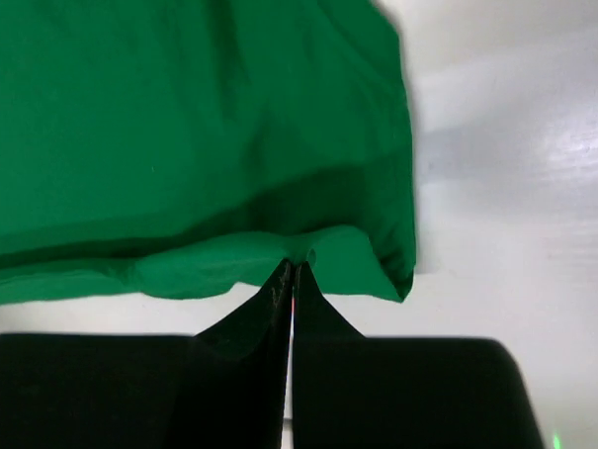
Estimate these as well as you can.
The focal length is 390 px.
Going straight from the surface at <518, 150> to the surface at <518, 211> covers 3.5 cm.
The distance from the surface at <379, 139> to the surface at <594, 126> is 9.6 cm.
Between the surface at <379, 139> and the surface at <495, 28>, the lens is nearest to the surface at <495, 28>.
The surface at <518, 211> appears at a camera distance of 20.0 cm.
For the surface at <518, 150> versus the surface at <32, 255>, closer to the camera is the surface at <518, 150>.
